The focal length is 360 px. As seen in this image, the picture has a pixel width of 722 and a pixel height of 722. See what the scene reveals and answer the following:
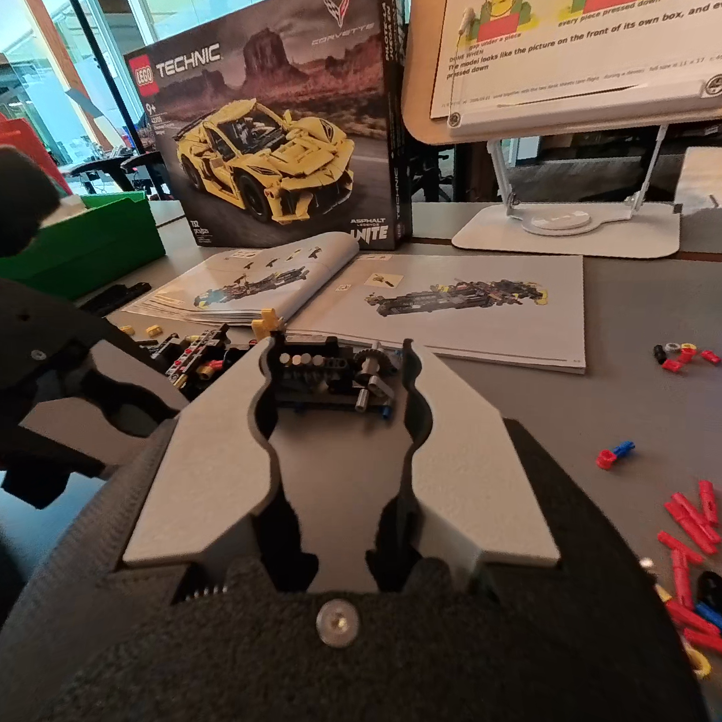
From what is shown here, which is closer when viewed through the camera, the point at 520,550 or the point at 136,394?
the point at 520,550

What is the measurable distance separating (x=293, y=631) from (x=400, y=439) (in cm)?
18.6

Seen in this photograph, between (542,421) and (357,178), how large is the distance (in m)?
0.365

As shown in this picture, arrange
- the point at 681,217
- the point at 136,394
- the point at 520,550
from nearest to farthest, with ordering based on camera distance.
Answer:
the point at 520,550, the point at 136,394, the point at 681,217

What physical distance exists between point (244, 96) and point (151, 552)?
0.545m

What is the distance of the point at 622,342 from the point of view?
10.76 inches

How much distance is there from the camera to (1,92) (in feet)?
15.303

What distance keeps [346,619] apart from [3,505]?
30.6 centimetres

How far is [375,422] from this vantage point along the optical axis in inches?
9.59

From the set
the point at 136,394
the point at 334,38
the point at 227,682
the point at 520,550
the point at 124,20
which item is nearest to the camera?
the point at 227,682

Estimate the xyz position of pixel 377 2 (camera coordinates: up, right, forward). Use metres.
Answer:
(0.334, 0.015, 0.353)

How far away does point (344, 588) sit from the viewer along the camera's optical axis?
161 mm

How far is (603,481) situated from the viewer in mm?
188

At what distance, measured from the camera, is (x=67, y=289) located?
51.0cm

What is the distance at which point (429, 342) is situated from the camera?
30.6 centimetres

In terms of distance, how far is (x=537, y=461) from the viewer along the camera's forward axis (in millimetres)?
81

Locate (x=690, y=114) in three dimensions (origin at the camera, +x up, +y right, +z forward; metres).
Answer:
(0.185, 0.250, 0.293)

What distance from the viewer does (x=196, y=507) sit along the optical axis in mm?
67

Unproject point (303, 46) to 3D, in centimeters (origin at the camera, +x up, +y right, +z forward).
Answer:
(33.4, -6.3, 39.7)

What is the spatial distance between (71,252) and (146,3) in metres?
6.299

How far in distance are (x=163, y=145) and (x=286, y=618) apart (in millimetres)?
684

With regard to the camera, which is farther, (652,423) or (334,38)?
(334,38)

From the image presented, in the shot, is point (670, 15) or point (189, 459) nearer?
point (189, 459)
